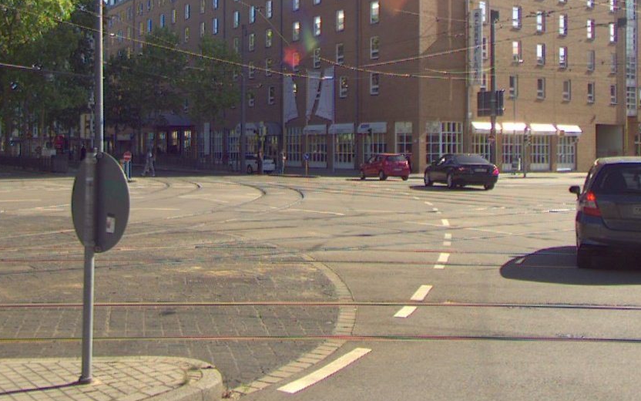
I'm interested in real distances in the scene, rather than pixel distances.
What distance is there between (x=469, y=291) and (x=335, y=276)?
155 centimetres

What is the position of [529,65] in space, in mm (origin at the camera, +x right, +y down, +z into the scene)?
(17393, -11056, 67796)

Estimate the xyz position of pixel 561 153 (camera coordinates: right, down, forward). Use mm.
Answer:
(20860, -4238, 71972)

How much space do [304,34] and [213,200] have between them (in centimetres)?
4968

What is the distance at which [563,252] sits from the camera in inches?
486

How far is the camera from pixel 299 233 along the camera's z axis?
14204mm

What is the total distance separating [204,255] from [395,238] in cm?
388

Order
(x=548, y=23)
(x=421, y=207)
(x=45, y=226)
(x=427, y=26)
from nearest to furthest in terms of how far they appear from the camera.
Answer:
(x=45, y=226)
(x=421, y=207)
(x=427, y=26)
(x=548, y=23)

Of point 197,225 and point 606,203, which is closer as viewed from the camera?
point 606,203

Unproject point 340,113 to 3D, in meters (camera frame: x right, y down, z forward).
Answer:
(1.57, -7.09, 65.44)

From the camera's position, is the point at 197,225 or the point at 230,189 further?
the point at 230,189

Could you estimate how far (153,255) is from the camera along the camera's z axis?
10.7 meters

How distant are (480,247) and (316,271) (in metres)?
3.82

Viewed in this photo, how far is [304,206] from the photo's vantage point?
20.1m

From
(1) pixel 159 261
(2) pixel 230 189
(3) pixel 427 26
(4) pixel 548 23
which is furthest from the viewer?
(4) pixel 548 23

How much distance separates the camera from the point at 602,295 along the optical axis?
904 cm

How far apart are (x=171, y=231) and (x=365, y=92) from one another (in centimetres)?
5045

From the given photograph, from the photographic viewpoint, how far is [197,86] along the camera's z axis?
55232 mm

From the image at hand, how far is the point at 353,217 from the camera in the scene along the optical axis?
17384 millimetres

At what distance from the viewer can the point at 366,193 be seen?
2560 centimetres

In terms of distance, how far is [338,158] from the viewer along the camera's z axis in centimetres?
6632

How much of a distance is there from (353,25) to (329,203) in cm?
4447

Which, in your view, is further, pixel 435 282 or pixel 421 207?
pixel 421 207
